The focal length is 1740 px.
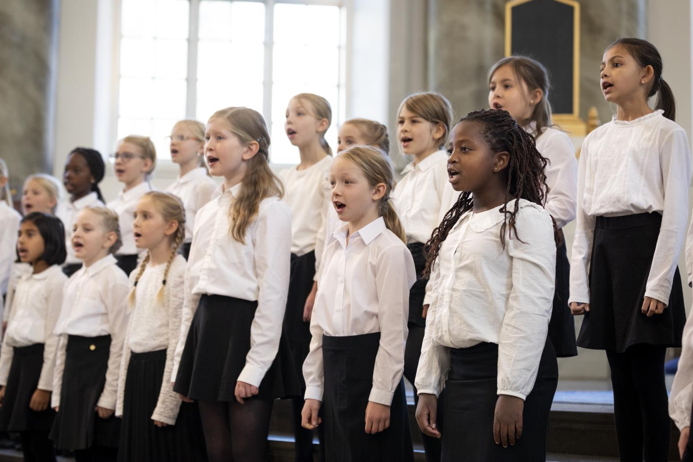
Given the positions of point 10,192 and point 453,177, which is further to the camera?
point 10,192

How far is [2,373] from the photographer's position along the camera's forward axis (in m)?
8.72

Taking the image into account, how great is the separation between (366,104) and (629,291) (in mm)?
10933

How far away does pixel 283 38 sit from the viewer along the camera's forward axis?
1838 centimetres

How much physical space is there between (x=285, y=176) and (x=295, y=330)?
0.99 meters

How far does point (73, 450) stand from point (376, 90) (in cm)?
848

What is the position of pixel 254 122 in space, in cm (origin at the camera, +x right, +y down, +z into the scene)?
(-37, -43, 693)

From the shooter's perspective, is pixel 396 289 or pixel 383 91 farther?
pixel 383 91

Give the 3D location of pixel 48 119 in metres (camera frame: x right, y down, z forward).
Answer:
(-2.73, -1.03, 15.94)

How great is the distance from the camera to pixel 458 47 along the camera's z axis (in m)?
14.8

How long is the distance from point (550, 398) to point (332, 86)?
13708 millimetres

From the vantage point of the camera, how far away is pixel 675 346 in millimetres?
5689

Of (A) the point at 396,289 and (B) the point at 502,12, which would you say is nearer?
(A) the point at 396,289

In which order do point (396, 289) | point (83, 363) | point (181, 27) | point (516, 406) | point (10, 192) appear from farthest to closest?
1. point (181, 27)
2. point (10, 192)
3. point (83, 363)
4. point (396, 289)
5. point (516, 406)

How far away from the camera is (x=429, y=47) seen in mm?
15365

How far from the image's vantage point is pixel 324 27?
60.2 feet

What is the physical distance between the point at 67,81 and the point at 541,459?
1271cm

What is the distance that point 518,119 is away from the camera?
704 centimetres

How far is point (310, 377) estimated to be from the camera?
5.82 metres

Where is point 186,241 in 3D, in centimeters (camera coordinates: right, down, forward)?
(-85, 6, 922)

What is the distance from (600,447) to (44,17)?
9640mm

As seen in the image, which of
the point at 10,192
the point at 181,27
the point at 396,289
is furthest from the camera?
the point at 181,27

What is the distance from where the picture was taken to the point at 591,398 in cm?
868
